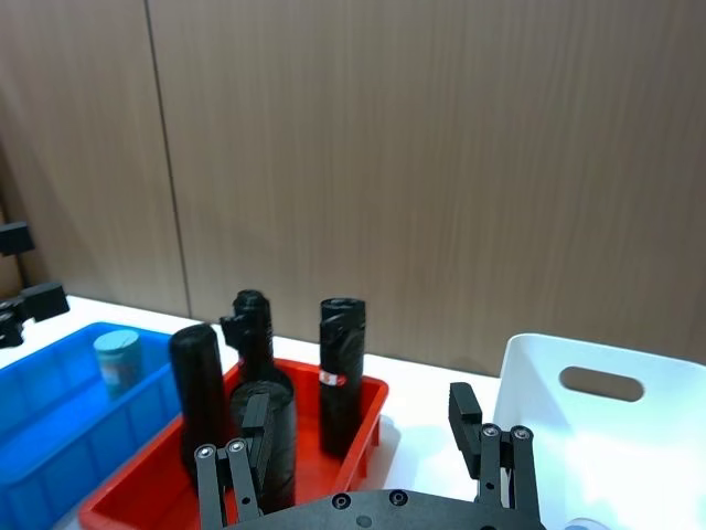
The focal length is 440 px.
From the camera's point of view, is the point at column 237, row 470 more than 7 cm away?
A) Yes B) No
A
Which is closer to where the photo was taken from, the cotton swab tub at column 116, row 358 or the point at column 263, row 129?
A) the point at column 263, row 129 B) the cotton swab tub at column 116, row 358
B
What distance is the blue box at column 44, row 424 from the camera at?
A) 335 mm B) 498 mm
B
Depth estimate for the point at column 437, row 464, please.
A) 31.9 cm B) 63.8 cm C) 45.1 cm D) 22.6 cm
C
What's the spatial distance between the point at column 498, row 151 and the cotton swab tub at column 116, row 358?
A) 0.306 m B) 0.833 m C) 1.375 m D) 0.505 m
D
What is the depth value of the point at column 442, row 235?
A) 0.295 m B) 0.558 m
B
